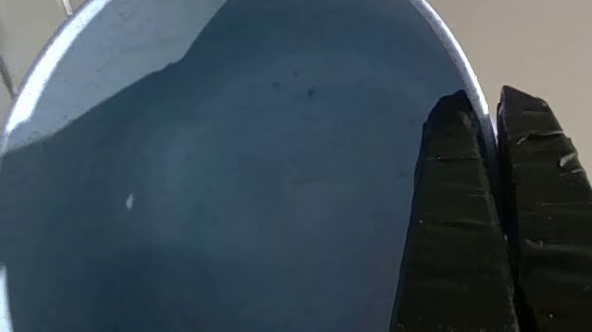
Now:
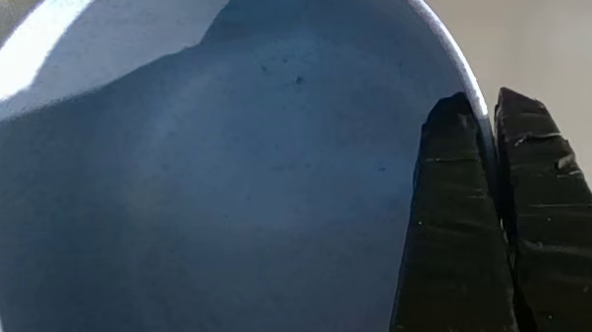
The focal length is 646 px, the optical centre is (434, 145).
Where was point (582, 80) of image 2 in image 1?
out of view
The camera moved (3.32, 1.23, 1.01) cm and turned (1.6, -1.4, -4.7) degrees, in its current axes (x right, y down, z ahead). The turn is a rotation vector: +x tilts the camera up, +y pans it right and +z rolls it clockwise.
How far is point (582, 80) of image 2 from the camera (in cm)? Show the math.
Same point in image 1: out of view, so can't triangulate
Estimated depth ≈ 24.3 cm
